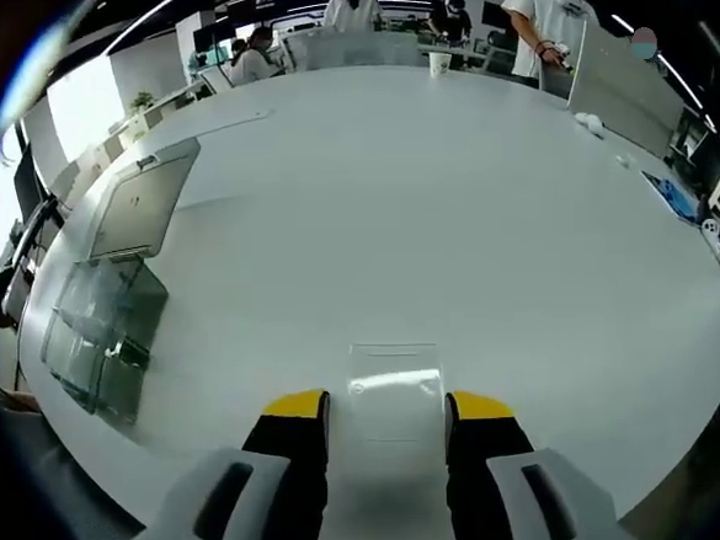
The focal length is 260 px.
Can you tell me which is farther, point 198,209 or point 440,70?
point 440,70

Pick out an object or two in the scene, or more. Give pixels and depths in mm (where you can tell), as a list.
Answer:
- open transparent compartment box (110, 306)
- white table (457, 214): 199 mm
- divider (394, 390): 122 mm

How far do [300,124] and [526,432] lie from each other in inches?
17.40

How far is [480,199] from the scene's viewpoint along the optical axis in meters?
0.21

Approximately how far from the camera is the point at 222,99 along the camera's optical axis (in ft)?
2.25

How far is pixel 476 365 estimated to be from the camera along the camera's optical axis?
125 mm

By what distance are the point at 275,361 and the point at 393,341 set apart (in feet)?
0.22

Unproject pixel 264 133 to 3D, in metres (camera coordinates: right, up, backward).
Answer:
(-0.154, 0.215, -0.349)

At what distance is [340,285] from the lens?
16.4 centimetres

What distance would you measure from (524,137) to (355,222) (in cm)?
34.0

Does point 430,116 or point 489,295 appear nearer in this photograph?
point 489,295

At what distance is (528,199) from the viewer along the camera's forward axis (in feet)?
0.69

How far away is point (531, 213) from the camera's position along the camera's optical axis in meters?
0.20

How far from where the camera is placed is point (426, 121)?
33.5 centimetres

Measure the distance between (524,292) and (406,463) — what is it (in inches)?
5.13

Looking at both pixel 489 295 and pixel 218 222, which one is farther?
pixel 218 222

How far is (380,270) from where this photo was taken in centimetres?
16.9

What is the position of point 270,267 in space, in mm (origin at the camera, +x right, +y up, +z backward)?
(-64, 2, -177)
